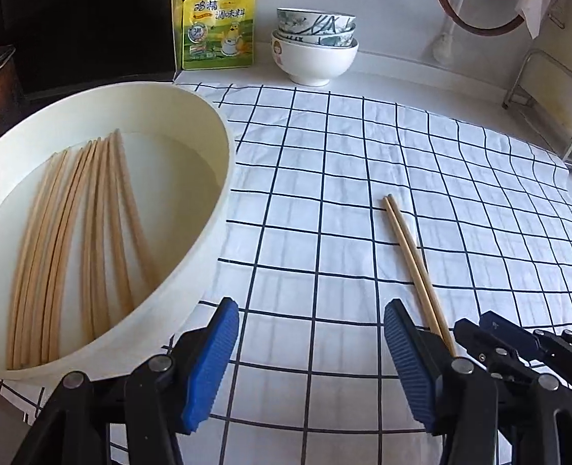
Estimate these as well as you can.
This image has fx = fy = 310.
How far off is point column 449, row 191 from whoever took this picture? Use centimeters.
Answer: 31.1 centimetres
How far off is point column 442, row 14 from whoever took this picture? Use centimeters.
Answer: 40.9 centimetres
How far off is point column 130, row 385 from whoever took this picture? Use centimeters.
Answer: 6.8 centimetres
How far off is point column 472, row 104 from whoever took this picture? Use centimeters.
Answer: 49.4 centimetres
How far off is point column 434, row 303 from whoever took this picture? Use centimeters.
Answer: 21.7 centimetres
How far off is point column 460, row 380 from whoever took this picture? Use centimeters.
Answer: 6.5 centimetres
